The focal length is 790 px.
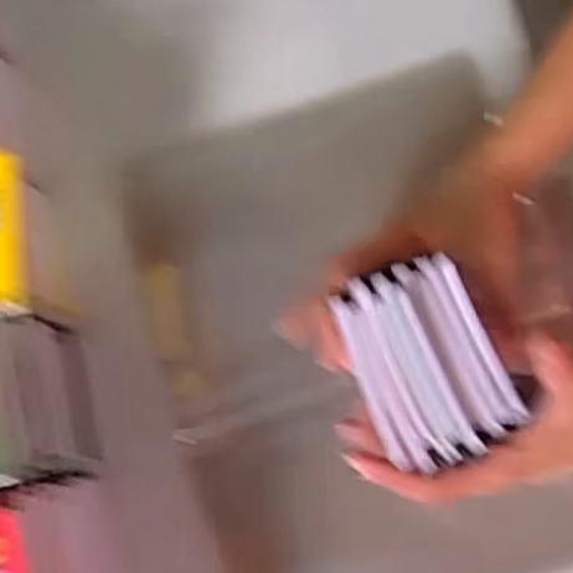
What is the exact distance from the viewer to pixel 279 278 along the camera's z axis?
52.6cm

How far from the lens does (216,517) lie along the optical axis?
0.491 m

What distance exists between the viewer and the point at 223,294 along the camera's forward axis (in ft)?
1.731

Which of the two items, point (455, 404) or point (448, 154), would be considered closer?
point (455, 404)

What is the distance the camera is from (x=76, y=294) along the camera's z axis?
527mm

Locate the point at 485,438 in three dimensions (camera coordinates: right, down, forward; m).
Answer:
(0.092, 0.070, 0.358)

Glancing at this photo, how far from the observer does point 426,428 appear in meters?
0.358

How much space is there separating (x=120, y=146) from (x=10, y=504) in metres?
0.236

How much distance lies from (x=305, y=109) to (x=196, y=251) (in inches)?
4.67

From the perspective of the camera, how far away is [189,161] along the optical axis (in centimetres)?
53.3

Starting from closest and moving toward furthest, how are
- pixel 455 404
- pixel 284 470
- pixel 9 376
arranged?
pixel 455 404 < pixel 9 376 < pixel 284 470

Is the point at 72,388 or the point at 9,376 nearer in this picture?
the point at 9,376

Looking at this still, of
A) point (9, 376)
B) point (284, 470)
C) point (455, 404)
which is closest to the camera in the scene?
point (455, 404)

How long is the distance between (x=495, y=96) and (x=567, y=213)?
91 mm

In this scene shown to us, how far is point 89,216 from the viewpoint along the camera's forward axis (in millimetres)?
529

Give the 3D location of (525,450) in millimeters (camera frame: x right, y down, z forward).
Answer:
(120, 83, 387)

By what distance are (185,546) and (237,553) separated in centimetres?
3.2

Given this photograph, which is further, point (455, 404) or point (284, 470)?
point (284, 470)

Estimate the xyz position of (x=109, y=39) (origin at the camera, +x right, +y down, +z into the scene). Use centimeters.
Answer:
(-11.9, -16.9, 56.0)

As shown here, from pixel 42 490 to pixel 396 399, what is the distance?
0.645 ft

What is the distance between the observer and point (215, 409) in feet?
1.675

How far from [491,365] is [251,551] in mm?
205

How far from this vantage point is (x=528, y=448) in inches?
15.19
